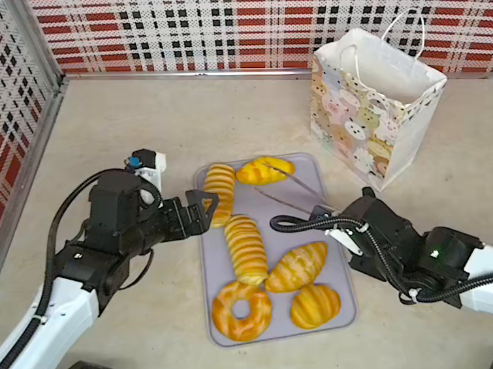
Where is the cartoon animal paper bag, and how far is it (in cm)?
(372, 96), 84.8 cm
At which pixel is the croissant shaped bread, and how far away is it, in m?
(300, 267), 0.864 m
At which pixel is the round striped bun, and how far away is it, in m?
(315, 304), 0.821 m
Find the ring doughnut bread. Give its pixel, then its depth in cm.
(258, 302), 84.6 cm
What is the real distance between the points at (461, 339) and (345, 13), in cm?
73.4
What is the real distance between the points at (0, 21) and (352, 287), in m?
0.914
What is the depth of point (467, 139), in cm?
111.8
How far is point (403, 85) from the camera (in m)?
0.945
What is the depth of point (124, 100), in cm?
120.1
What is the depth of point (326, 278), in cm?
88.7
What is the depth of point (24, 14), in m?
1.086
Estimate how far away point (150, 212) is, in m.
0.712
